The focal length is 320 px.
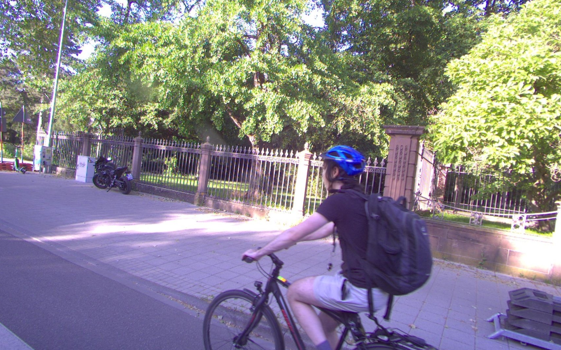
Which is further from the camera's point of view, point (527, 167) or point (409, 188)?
point (409, 188)

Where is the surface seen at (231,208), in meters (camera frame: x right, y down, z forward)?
(-1.49, 0.98, 9.95)

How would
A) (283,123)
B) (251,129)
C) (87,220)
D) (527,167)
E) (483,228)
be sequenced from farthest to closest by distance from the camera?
(251,129) > (283,123) > (483,228) > (87,220) > (527,167)

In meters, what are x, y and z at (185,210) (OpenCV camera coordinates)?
(-2.79, 1.02, 9.55)

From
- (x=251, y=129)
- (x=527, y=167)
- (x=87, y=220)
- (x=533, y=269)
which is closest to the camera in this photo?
(x=527, y=167)

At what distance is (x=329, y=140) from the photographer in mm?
24918

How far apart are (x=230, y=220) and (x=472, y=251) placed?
5.73m

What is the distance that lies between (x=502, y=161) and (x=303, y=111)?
5279mm

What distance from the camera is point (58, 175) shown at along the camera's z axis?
1529 cm

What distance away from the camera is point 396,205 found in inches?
66.9

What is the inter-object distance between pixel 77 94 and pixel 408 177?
54.1 ft

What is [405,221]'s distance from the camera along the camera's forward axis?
1566 mm

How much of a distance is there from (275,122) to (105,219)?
4702mm

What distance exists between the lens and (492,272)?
621 centimetres

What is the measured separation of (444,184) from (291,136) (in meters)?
12.5

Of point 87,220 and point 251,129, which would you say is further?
point 251,129

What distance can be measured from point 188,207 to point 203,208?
46cm

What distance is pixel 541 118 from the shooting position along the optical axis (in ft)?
15.7

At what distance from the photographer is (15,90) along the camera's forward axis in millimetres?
63194

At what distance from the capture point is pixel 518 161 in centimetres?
527

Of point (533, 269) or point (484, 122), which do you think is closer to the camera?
point (484, 122)

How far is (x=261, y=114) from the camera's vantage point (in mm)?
10114

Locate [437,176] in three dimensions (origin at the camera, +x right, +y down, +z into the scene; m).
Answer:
(6.52, 0.08, 13.30)
